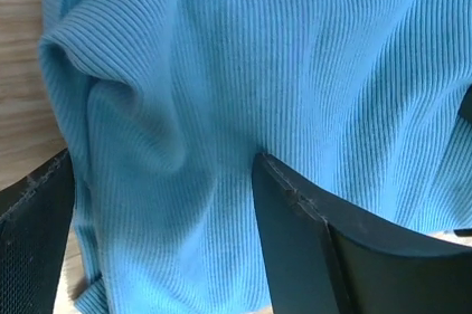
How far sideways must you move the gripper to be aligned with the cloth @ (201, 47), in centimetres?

1.1 cm to the right

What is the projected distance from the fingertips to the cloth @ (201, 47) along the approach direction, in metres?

0.017 m

